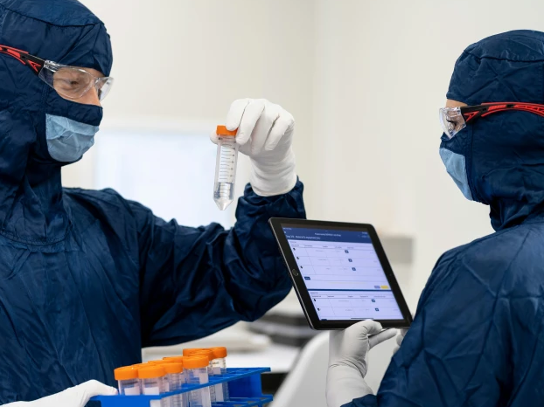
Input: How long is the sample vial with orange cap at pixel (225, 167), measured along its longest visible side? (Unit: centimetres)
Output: I'd guess 12.1 centimetres.
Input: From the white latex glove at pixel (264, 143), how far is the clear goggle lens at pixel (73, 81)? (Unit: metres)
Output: 0.291 metres
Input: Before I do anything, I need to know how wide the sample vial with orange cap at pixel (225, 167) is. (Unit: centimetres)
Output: Approximately 3.1 centimetres.
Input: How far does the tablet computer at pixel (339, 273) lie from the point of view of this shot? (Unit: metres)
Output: I'd estimate 1.653 metres.
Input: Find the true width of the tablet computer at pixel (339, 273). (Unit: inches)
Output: Approximately 6.1 inches.
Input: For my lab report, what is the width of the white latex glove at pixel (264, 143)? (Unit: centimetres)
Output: Just about 11.4 centimetres.
